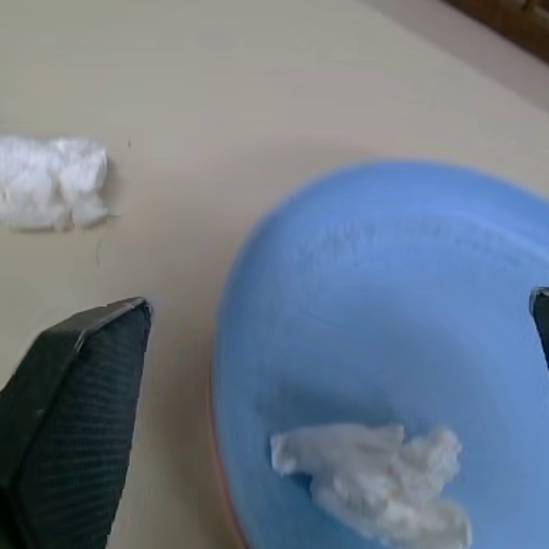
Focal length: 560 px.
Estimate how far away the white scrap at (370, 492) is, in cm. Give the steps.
True size ~ 2.9 cm
Opposite edges: (369, 537), (372, 426)
Size in pixels = sqrt((372 - 369)**2 + (537 - 426)**2) = 111 px
Distance = focal length * true size / size in pixels = 560 * 2.9 / 111 = 14.6 cm
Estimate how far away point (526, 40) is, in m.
0.41
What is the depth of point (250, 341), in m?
0.15
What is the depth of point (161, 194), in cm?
20.5
